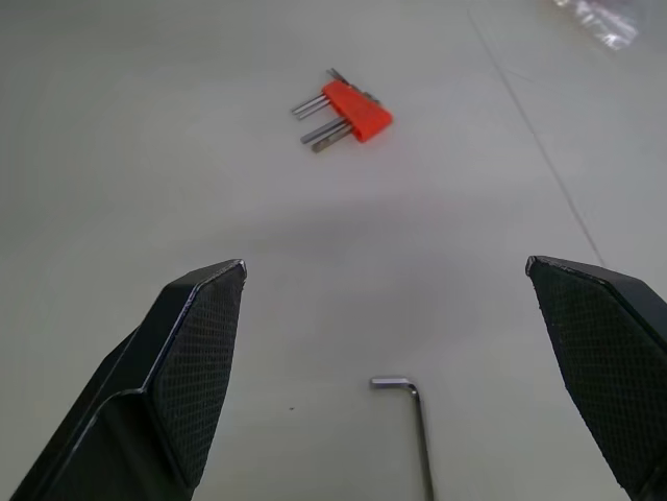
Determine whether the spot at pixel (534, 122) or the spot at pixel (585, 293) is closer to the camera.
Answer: The spot at pixel (585, 293)
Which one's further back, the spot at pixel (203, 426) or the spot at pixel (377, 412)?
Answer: The spot at pixel (377, 412)
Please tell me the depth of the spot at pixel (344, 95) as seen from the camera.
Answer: Roughly 297 mm
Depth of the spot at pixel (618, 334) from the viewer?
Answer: Roughly 69 mm
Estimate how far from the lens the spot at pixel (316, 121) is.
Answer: Roughly 285 mm
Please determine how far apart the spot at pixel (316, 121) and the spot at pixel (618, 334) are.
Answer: Roughly 246 mm
